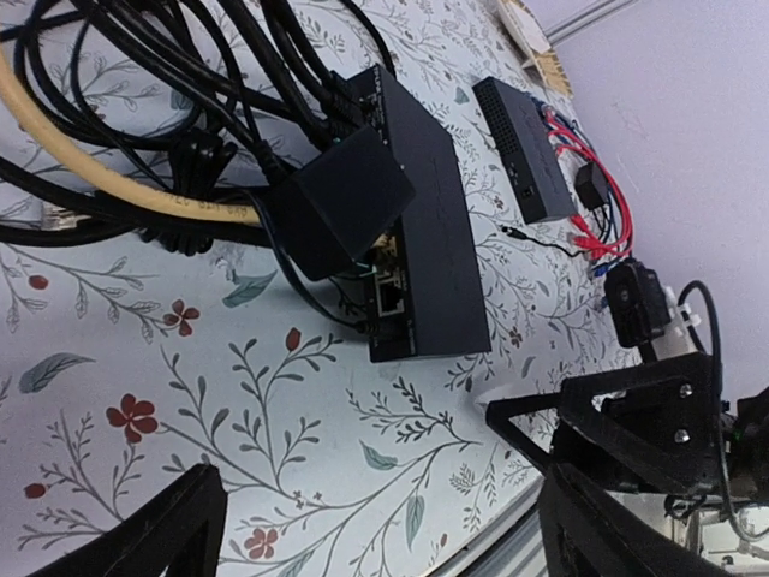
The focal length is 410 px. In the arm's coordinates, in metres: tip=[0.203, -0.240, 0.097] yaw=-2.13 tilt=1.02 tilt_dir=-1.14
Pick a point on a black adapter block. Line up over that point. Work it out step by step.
Black adapter block: at (329, 210)
Going straight down, the gripper lands at: (241, 459)
Gap right in the picture ≈ -0.012 m, after correcting for the viewing angle (in raw pixels, the point is right of the landing spot)
Gap up in the picture ≈ 0.079 m
Picture right, in the arm's axes = (cos(yaw), sin(yaw)) = (cos(-2.13), sin(-2.13)) = (-0.531, -0.848)
Picture up, in the arm's axes = (-sin(yaw), cos(yaw)) = (0.848, -0.531)
Move = gap right × picture right + gap up × picture up = -0.012 × (-0.531, -0.848) + 0.079 × (0.848, -0.531) = (0.073, -0.032) m
Target = tip + move = (0.203, -0.240) + (0.073, -0.032) = (0.276, -0.272) m
Distance to move = √(0.073² + (-0.032)²) = 0.080 m
Lined up already (within 0.02 m)? 0.080 ≥ 0.02, so no
